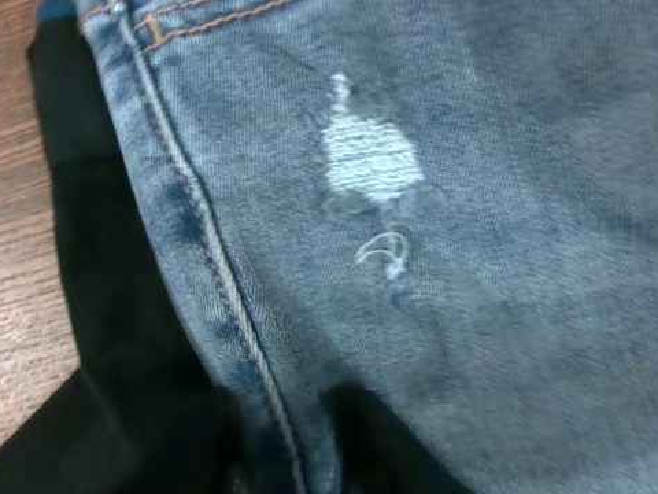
Measure the spot at pixel (612, 139) to the spot at pixel (494, 343), straight line.
A. 5 centimetres B. 11 centimetres
A. 5 centimetres
How far back from the lens is the spot at pixel (361, 111)?
A. 36 centimetres B. 10 centimetres C. 19 centimetres
B. 10 centimetres
How far would I have to move to get from the spot at pixel (388, 236) to the spot at pixel (517, 437) in a straight line?
A. 6 centimetres B. 8 centimetres
A. 6 centimetres
Please report the distance between the lens and the spot at pixel (388, 236).
A. 10 centimetres B. 7 centimetres
A. 10 centimetres
